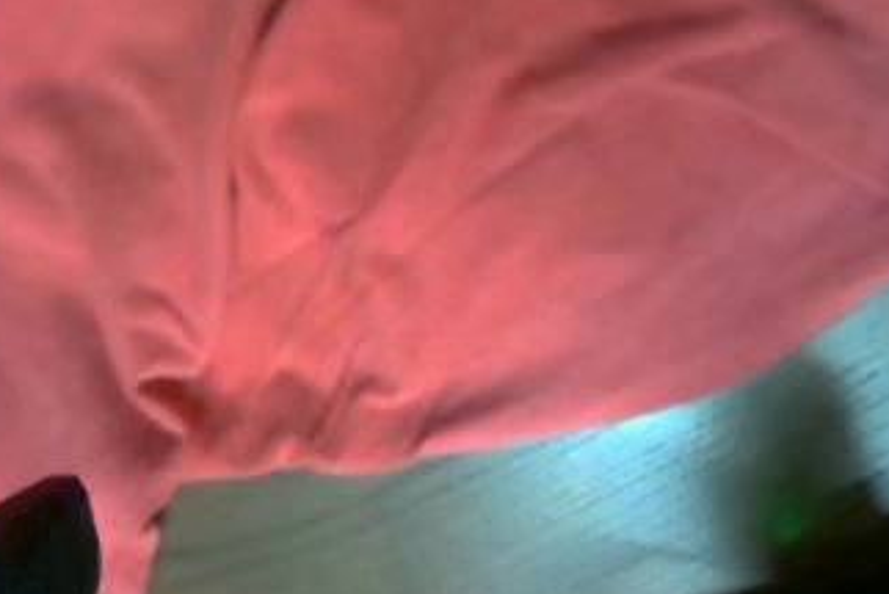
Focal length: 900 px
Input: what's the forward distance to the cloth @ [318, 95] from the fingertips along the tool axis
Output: about 8.6 inches
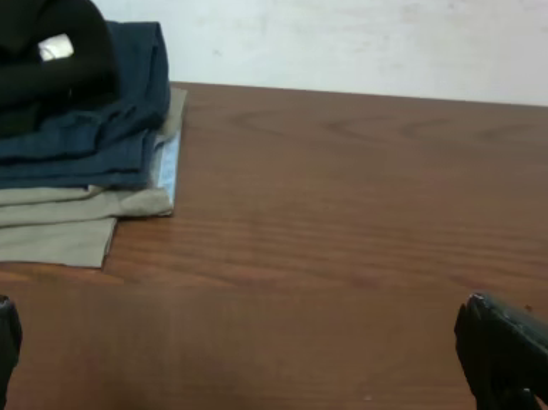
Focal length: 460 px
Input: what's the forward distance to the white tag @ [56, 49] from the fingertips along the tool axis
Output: about 13.7 inches
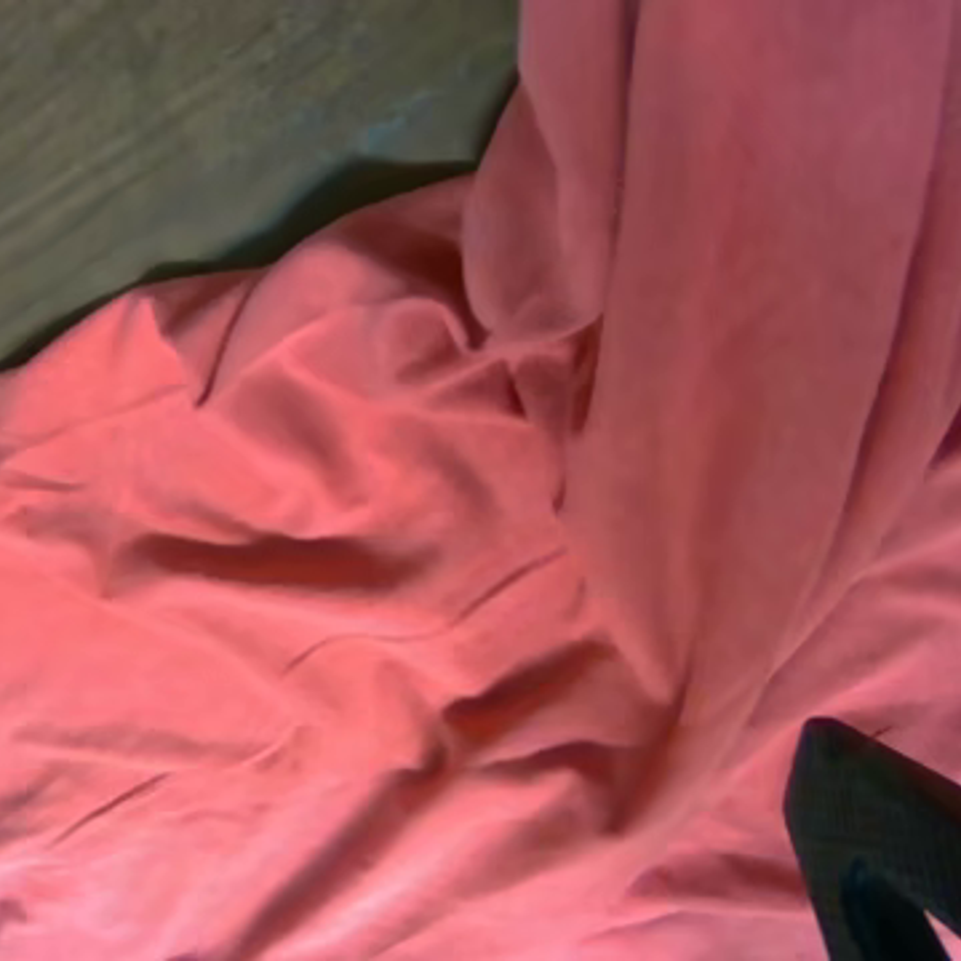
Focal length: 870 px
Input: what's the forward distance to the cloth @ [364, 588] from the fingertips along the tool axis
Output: about 6.0 inches
